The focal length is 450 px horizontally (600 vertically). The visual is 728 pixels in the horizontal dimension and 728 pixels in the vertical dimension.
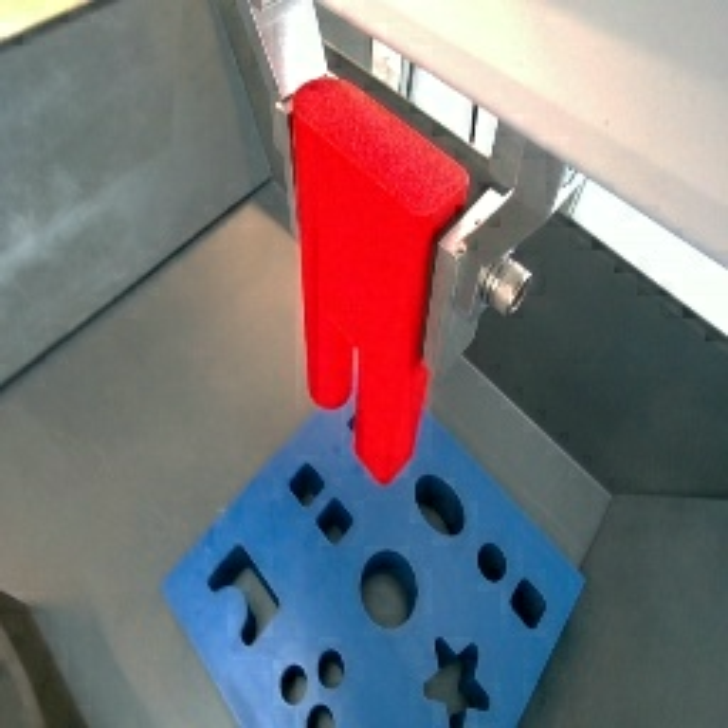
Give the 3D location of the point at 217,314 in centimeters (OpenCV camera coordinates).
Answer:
(-15.3, -4.1, 49.4)

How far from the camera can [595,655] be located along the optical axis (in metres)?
0.330

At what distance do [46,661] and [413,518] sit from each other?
291 mm

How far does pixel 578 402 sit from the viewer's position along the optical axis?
41.3 cm

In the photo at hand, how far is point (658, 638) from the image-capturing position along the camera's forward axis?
0.314 m

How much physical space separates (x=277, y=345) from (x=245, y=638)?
0.748 feet

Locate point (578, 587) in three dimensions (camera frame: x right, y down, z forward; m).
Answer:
(0.171, 0.128, 0.336)

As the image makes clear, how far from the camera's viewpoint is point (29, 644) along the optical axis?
324 millimetres

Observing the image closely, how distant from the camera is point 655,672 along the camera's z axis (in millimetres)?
300

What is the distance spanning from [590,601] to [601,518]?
0.074m

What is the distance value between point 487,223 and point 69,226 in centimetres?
50.1

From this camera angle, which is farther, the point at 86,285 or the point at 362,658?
the point at 86,285

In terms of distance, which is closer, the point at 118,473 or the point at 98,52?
the point at 118,473

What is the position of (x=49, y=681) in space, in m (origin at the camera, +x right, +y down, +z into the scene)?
(-0.221, 0.172, 0.318)

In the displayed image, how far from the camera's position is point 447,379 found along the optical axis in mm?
470

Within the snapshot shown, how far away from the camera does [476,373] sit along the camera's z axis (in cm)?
47.5

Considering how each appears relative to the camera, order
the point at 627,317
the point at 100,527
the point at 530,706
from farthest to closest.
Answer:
the point at 100,527 → the point at 627,317 → the point at 530,706

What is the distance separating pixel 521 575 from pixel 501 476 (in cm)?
9.7

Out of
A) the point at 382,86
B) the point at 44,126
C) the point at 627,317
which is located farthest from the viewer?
the point at 44,126

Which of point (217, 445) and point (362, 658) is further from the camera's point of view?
point (217, 445)

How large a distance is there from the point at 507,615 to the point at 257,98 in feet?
1.680

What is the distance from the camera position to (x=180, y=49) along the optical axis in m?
0.527

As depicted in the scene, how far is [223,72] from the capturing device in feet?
1.814
